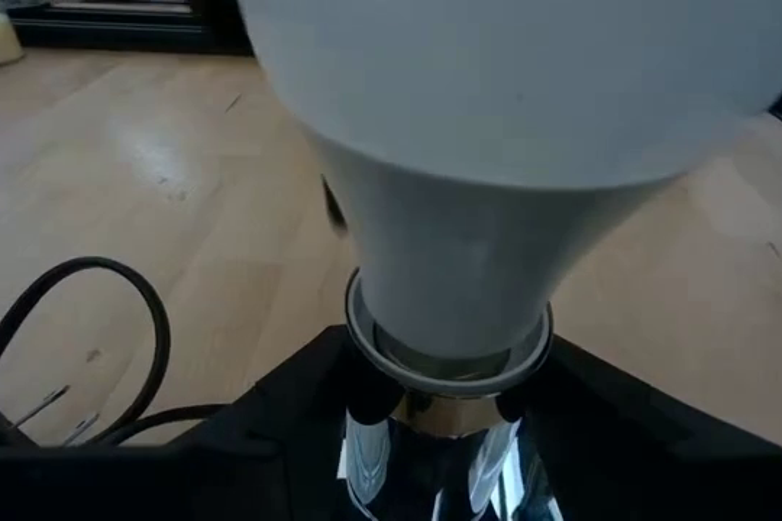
Question: How much lateral travel brings the tool tip in line with the chrome stem at (423, 450)? Answer in mm. Roughly is fine.
Answer: 3 left

Question: Give me the range from the camera to the chrome stem at (423, 450). Answer in mm. Roughly is fine.
Answer: 98

Question: In the wrist cam view, is the chrome stem at (423, 450) up or down from where the gripper points, and by how much? Answer in mm. Roughly is fine.
Answer: 15 down

